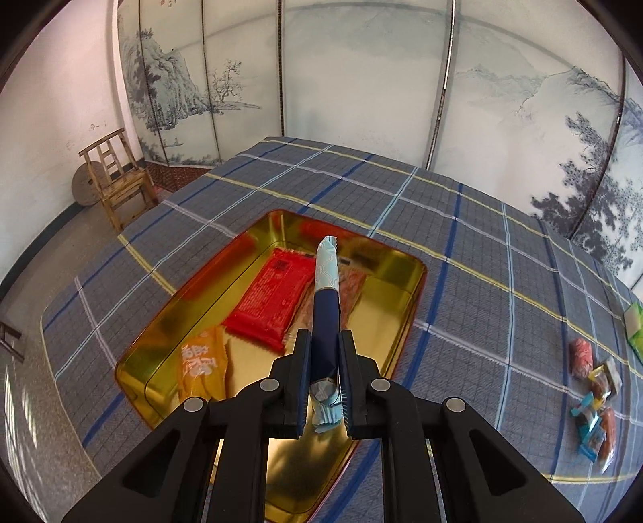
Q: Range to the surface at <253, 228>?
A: about 248 millimeters
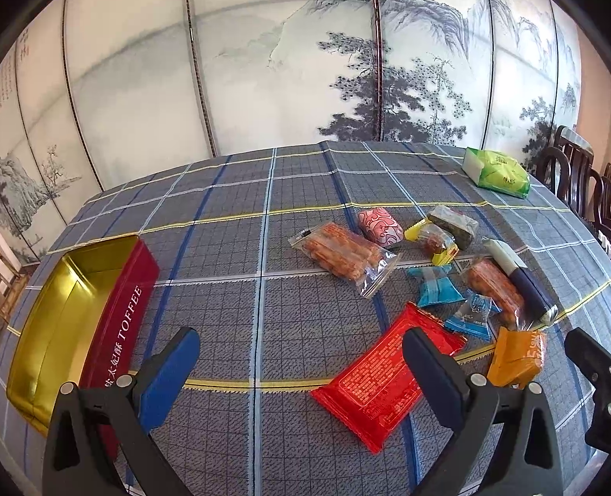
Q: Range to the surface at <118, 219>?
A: about 362 millimeters
